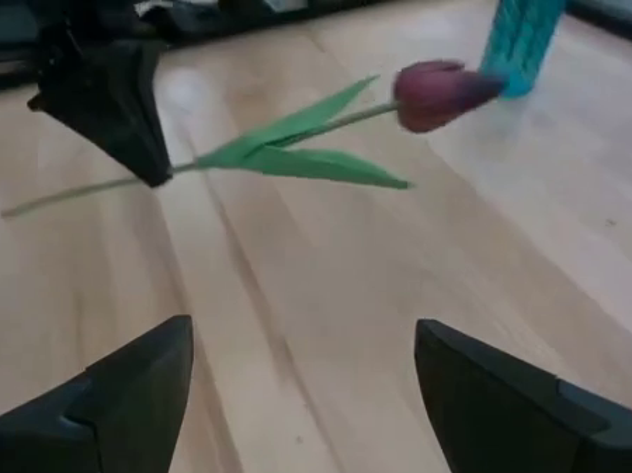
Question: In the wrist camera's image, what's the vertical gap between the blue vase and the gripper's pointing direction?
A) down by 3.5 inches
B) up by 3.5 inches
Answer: B) up by 3.5 inches

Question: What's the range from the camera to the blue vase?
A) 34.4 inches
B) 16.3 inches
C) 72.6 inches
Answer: B) 16.3 inches

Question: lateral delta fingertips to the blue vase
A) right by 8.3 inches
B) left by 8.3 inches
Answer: A) right by 8.3 inches

